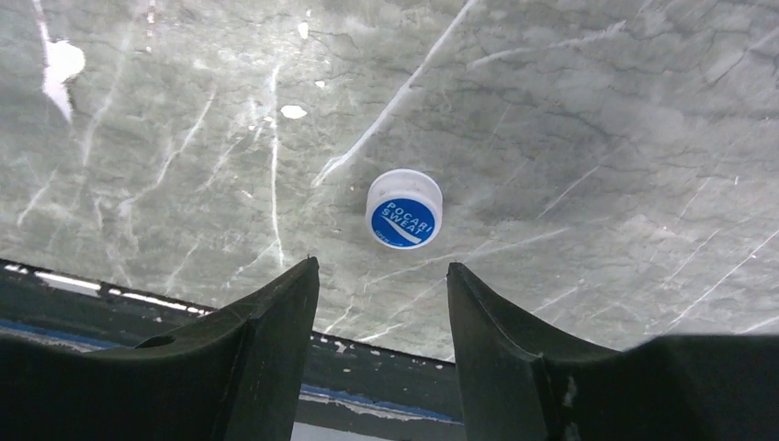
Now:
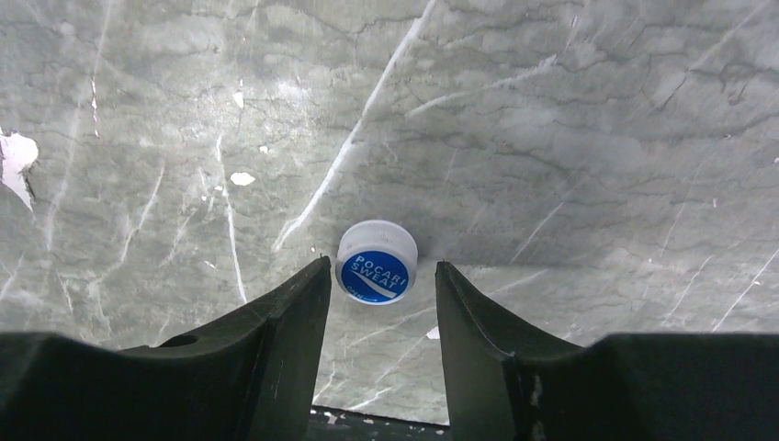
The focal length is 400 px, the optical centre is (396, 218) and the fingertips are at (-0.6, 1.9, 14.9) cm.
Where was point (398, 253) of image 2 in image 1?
[428, 202]
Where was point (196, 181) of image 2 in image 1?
[245, 109]
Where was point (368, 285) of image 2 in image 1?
[396, 230]
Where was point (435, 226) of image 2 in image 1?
[474, 177]
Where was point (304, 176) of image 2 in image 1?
[356, 116]
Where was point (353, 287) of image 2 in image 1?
[381, 231]
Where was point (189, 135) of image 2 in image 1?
[246, 62]
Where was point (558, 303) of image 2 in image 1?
[573, 259]
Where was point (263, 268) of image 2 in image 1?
[299, 202]
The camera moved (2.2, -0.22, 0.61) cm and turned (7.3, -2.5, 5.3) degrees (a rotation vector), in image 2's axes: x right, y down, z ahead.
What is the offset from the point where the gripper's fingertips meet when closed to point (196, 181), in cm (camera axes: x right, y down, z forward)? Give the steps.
In image 1: (245, 109)
Lens distortion: small
Without the rotation = (245, 109) rotated by (-7.3, 2.5, -5.3) degrees = (261, 176)
Shift in x = 261 - 196 = 65 px
Pixels from centre = 261 - 396 = -135 px
Depth = (focal length · move right - pixels from centre · move ahead) / shift = (400 · 2.2 - (-135) · 0.61) / 65 = (880 - (-82.35)) / 65 = 962.35 / 65 = 14.8 cm
Right of the camera = (x - centre x) · depth / focal length = (196 - 396) · 14.8 / 400 = -7.4 cm
Down from the camera = (y - centre y) · depth / focal length = (181 - 218) · 14.8 / 400 = -1.4 cm
Offset = (right, down, depth) - fingertips = (-7.4, -1.4, 14.8) - (-0.6, 1.9, 14.9) = (-6.8, -3.3, -0.1) cm
Between the fingers? no
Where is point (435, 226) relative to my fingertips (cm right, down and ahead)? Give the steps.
In image 1: (474, 177)
Lens distortion: small
Without the rotation = (474, 177) rotated by (-7.3, 2.5, -5.3) degrees = (490, 220)
Shift in x = 490 - 435 = 55 px
Pixels from centre = 490 - 396 = 94 px
Depth = (focal length · move right - pixels from centre · move ahead) / shift = (400 · 2.2 - 94 · 0.61) / 55 = (880 - 57.34) / 55 = 822.66 / 55 = 15.0 cm
Right of the camera = (x - centre x) · depth / focal length = (435 - 396) · 15.0 / 400 = 1.5 cm
Down from the camera = (y - centre y) · depth / focal length = (226 - 218) · 15.0 / 400 = 0.3 cm
Offset = (right, down, depth) - fingertips = (1.5, 0.3, 15.0) - (-0.6, 1.9, 14.9) = (2.1, -1.6, 0.1) cm
Between the fingers? maybe
